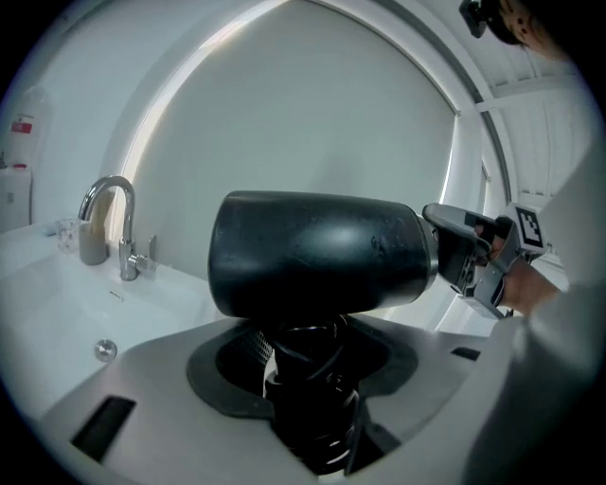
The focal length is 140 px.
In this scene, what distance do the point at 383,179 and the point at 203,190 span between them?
2.562ft

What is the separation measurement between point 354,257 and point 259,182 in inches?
20.01

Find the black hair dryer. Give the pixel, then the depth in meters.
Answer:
(317, 251), 0.071 meters

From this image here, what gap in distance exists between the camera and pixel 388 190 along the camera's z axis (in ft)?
2.052

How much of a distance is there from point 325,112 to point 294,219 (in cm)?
66.8

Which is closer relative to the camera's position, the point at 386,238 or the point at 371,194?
the point at 386,238

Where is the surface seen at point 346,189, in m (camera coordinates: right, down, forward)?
(0.182, -0.223, 0.574)

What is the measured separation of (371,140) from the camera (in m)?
0.545

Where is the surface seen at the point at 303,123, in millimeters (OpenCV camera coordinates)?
(1, -466, 466)

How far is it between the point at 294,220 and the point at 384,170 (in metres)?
0.740

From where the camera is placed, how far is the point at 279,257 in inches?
2.72

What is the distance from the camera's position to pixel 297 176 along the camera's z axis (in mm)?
515

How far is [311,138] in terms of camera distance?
490 mm

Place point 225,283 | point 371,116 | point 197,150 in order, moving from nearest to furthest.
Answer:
point 225,283
point 197,150
point 371,116

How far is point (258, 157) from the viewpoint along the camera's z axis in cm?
46.4

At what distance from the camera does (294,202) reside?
8.0cm

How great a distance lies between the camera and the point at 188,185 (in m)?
0.423

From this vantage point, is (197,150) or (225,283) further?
(197,150)
